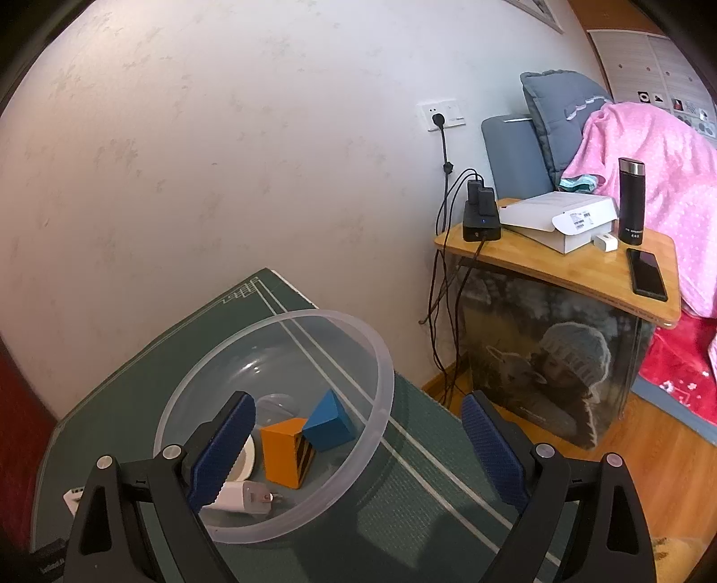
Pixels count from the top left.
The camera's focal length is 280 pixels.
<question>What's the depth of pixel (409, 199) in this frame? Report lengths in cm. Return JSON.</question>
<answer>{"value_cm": 66.5}</answer>
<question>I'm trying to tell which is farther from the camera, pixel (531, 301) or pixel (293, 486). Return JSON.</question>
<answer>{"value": "pixel (531, 301)"}</answer>
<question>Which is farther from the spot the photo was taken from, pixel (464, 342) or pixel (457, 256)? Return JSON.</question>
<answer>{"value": "pixel (464, 342)"}</answer>
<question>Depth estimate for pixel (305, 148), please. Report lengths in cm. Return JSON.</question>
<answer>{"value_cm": 51.1}</answer>
